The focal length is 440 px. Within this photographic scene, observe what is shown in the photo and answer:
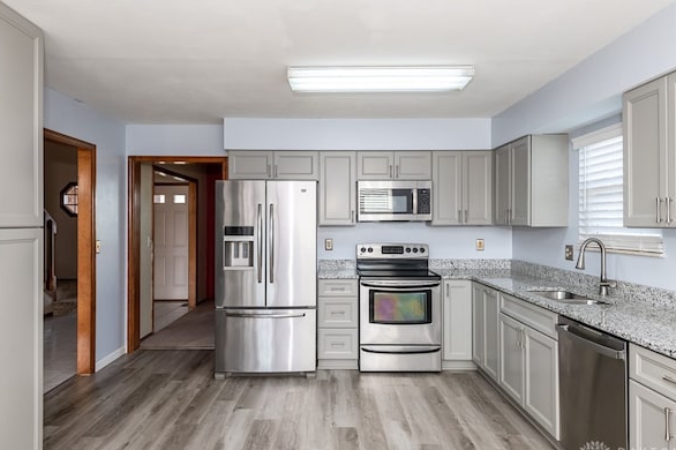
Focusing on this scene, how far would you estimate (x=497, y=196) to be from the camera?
4247mm

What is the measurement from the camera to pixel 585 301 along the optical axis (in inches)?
112

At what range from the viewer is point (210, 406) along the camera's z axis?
328 cm

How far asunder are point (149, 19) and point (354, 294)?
8.90 feet

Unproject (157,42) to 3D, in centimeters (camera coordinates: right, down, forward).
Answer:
(-102, -104, 249)

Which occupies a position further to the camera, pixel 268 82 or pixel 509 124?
pixel 509 124

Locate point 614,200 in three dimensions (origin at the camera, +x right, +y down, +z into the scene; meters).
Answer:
(1.91, -0.17, 3.04)

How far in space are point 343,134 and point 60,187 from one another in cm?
652

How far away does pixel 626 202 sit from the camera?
2.38m

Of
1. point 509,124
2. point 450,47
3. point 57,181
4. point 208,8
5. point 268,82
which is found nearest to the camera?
point 208,8

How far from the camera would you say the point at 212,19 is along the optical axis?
2216mm

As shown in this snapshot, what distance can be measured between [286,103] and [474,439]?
2.88 metres

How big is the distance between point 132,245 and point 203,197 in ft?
9.63

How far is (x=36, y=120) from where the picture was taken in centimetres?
224

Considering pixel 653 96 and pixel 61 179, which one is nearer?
pixel 653 96

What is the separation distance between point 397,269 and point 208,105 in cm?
236

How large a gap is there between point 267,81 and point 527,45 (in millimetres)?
1721

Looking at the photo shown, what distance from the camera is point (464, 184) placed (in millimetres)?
4375

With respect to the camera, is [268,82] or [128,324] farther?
[128,324]

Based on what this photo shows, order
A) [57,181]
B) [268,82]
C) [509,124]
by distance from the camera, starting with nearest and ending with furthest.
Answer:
[268,82] → [509,124] → [57,181]

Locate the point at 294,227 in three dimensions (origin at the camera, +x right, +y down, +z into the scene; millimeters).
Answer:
(-382, 26, 3886)

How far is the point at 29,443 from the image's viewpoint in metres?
2.22

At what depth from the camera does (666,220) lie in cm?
211
